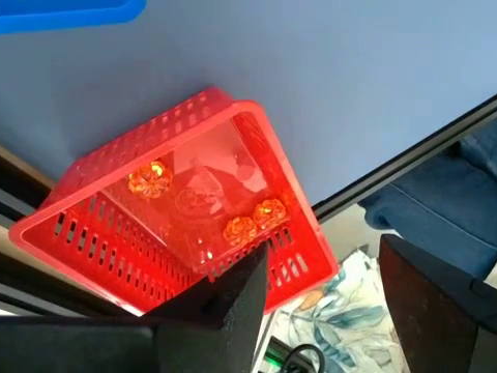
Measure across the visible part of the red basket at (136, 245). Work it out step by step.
Actual size ~ 11.2 cm
Edge pixels: (82, 284), (292, 171)
Size in the image = sqrt((292 - 82)**2 + (284 - 171)**2) = 238 px
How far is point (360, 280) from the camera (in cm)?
183.2
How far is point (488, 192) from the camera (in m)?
0.580
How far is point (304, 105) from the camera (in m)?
0.209
